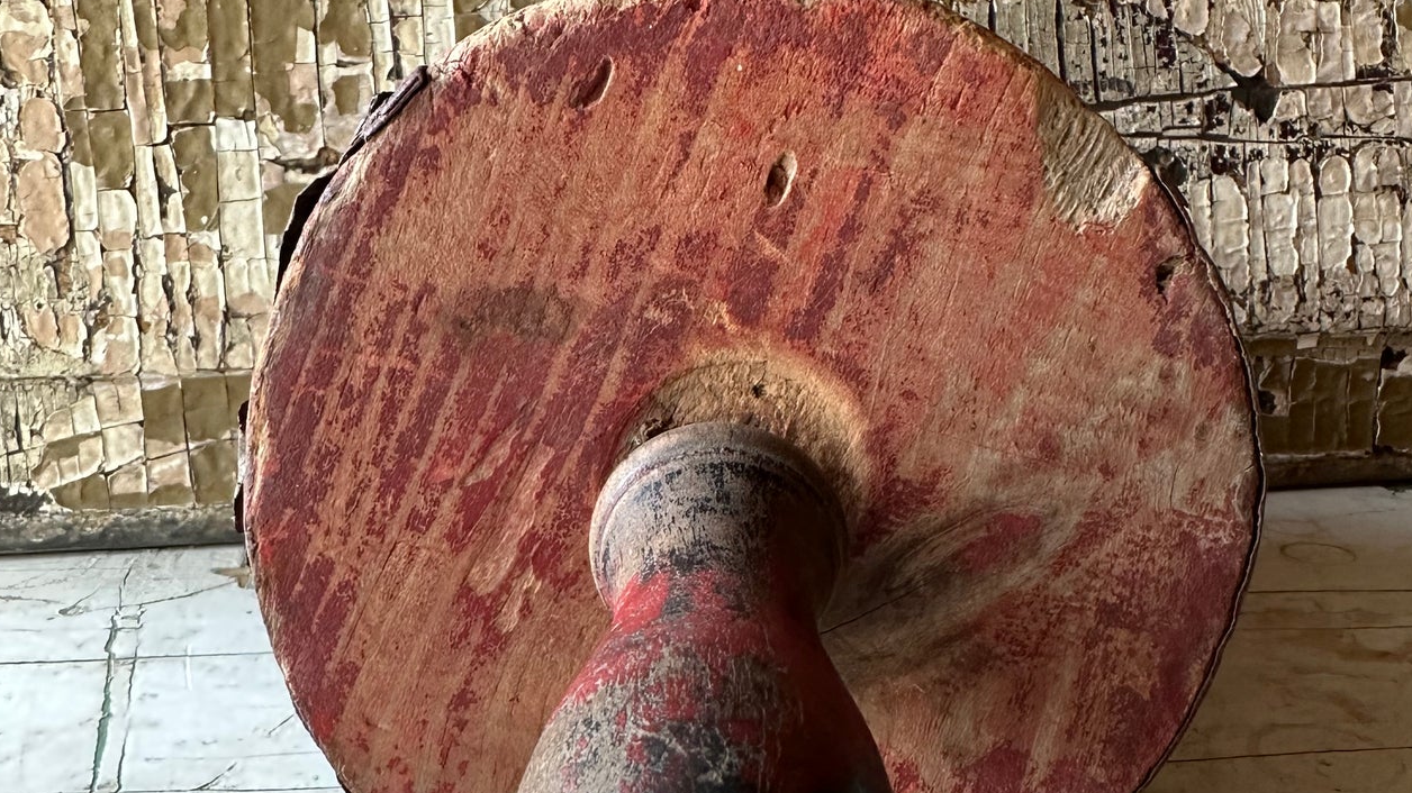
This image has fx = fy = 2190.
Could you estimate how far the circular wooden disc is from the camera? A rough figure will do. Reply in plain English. The distance from the camera to the circular wooden disc is 251 millimeters.
